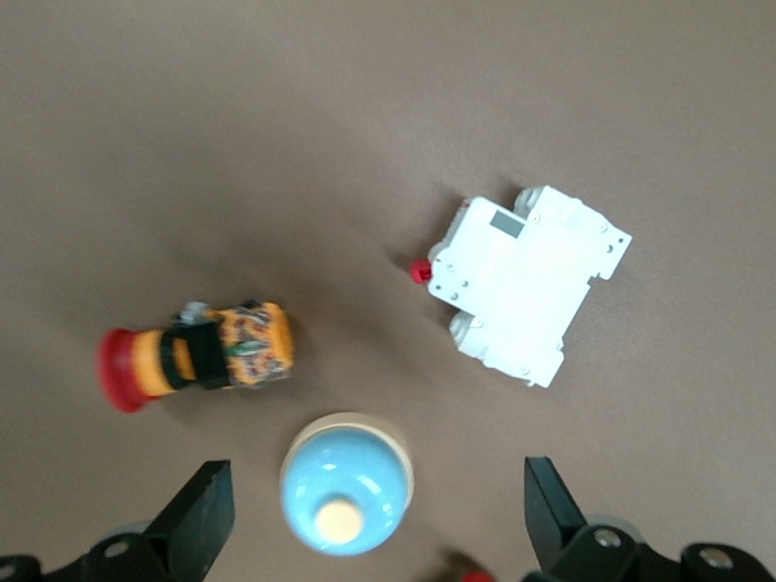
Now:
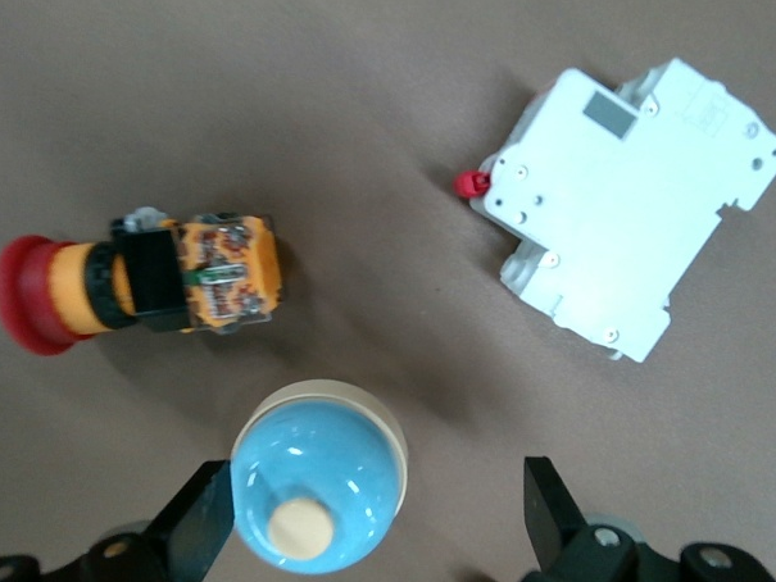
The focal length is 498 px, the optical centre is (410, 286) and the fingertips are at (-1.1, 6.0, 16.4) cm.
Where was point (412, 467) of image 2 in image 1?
[415, 471]
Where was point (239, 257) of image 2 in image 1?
[263, 334]
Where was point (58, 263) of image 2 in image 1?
[136, 347]
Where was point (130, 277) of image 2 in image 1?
[190, 354]
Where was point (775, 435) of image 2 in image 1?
[665, 430]
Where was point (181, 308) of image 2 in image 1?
[224, 373]
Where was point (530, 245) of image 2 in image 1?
[463, 312]
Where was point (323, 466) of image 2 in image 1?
[351, 476]
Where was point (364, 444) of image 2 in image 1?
[380, 457]
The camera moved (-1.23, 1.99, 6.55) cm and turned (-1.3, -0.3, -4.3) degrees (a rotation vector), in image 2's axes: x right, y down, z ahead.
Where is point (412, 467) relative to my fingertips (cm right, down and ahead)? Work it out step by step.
Same point in image 1: (415, 471)
Lens distortion: small
With the camera's turn undone = (415, 471) rotated by (1.3, 0.3, 4.3) degrees = (404, 458)
Shift in y = 458 - 467 = -9 px, too small to triangulate
Depth ~ 18.9 cm
Right of the camera = (x - centre x) * depth / focal length = (412 - 410) * 18.9 / 498 = 0.1 cm
Down from the camera = (y - centre y) * depth / focal length = (467 - 286) * 18.9 / 498 = 6.9 cm
From the fingertips = (right, down, depth) - fingertips = (0.1, 6.9, 18.9) - (-1.1, 6.0, 16.4) = (1.2, 0.9, 2.5) cm
Between the fingers? no
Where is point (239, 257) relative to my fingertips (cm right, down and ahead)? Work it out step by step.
Same point in image 1: (263, 334)
Lens distortion: small
With the camera's turn undone = (263, 334) rotated by (1.3, 0.3, 4.3) degrees = (263, 312)
Shift in y = 312 - 257 = 55 px
Pixels from centre = 312 - 286 = 26 px
Depth = (focal length * move down - pixels from centre * move ahead) / shift = (498 * 1.99 - 26 * 6.55) / 55 = (991.02 - 170.3) / 55 = 820.72 / 55 = 14.9 cm
Right of the camera = (x - centre x) * depth / focal length = (239 - 410) * 14.9 / 498 = -5.1 cm
Down from the camera = (y - centre y) * depth / focal length = (257 - 286) * 14.9 / 498 = -0.9 cm
From the fingertips = (right, down, depth) - fingertips = (-5.1, -0.9, 14.9) - (-1.1, 6.0, 16.4) = (-4.0, -6.9, -1.5) cm
Between the fingers? no
